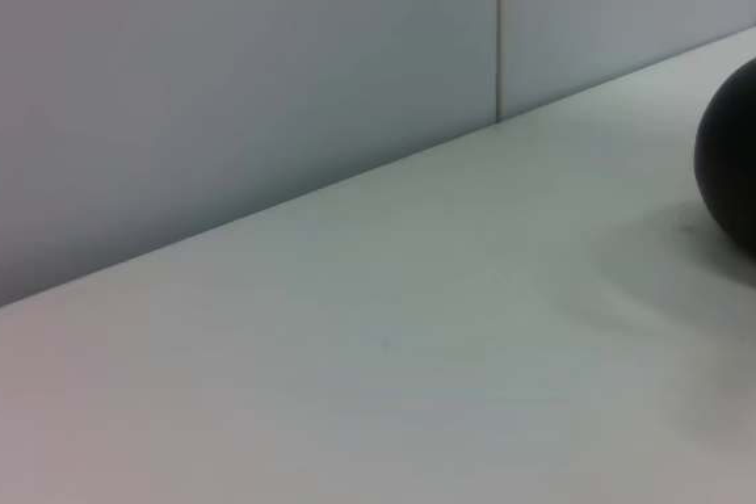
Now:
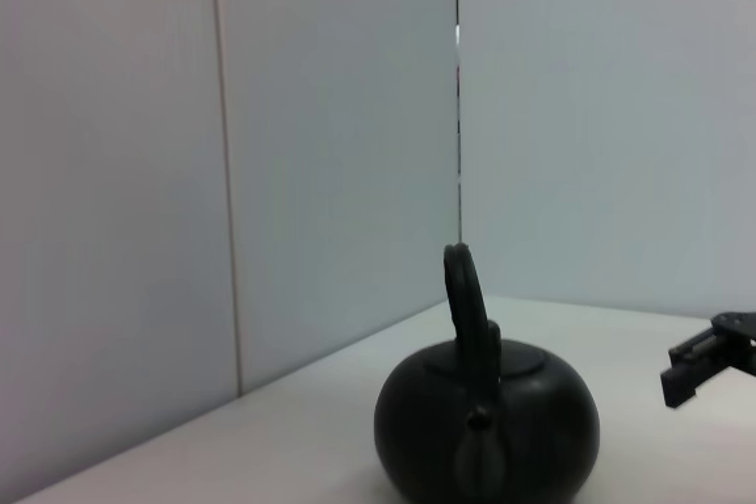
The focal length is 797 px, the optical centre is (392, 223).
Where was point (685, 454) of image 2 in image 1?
out of view
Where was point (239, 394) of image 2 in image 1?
[498, 119]
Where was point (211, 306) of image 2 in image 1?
[472, 11]
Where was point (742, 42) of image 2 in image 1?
out of view
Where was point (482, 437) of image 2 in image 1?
out of view
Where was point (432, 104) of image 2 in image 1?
out of view
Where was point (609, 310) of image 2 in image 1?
out of view
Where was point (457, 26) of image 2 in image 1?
out of view
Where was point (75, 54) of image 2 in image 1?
out of view
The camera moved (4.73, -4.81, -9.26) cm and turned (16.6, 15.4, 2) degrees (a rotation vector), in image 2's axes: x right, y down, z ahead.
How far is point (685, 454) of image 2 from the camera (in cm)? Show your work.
Same point in image 1: out of view, so can't triangulate
Estimated depth ≈ 53.5 cm
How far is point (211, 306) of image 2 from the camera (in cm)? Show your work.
Same point in image 1: (472, 11)
Lens distortion: small
With the camera's turn undone = (472, 11) rotated by (-16.6, -15.4, -2) degrees = (252, 248)
Disparity in y = 248 − 306 = -58 px
Pixels from centre = 248 − 223 = 25 px
Depth = (focal length × move down − pixels from centre × move ahead) / disparity = (797 × (-4.81) − 25 × (-9.26)) / (-58) = (-3833.57 − (-231.5)) / (-58) = -3602.07 / (-58) = 62.1 cm
